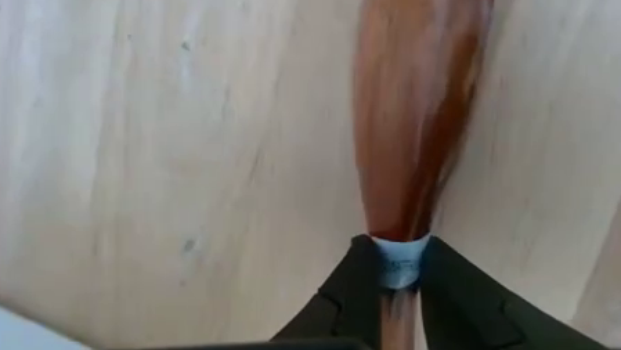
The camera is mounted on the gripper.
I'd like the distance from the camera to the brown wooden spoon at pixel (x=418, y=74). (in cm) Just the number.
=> 9.4
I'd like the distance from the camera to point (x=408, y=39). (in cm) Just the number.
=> 9.4
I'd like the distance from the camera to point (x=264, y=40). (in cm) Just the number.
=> 11.2
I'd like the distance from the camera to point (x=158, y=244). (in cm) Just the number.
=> 12.8
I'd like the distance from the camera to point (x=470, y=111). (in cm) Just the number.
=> 10.5
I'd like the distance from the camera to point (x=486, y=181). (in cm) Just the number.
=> 10.8
